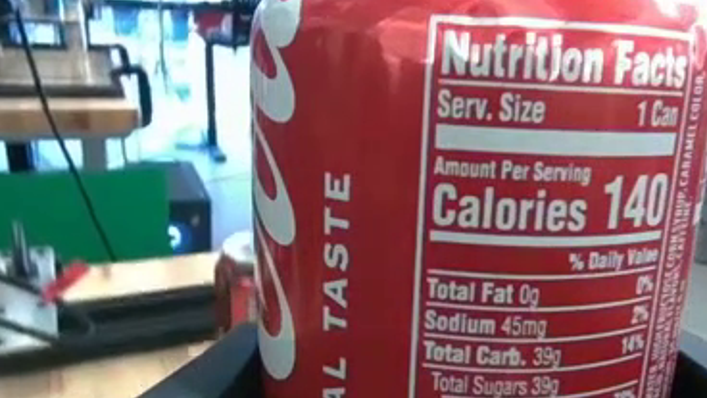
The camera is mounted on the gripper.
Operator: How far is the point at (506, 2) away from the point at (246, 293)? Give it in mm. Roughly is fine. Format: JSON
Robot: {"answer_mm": 368}
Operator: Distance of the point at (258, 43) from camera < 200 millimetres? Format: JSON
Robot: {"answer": true}
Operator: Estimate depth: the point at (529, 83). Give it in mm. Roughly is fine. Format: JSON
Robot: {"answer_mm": 61}
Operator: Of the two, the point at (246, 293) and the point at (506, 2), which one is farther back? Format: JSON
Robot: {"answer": "point at (246, 293)"}
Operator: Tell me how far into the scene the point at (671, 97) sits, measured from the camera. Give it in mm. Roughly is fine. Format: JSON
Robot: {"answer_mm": 64}
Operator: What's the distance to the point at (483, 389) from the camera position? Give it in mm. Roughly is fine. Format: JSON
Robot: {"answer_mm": 66}
